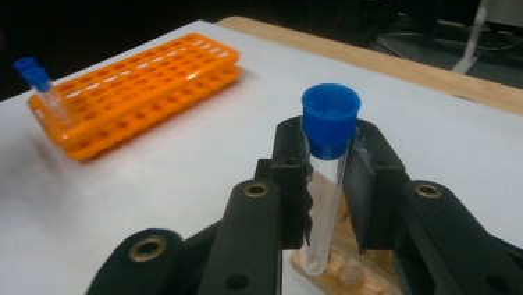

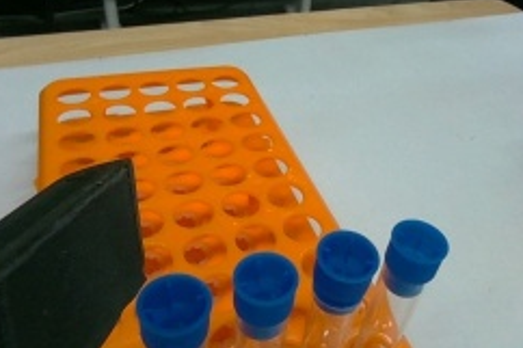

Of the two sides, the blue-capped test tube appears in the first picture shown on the left.
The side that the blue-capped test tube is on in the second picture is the right.
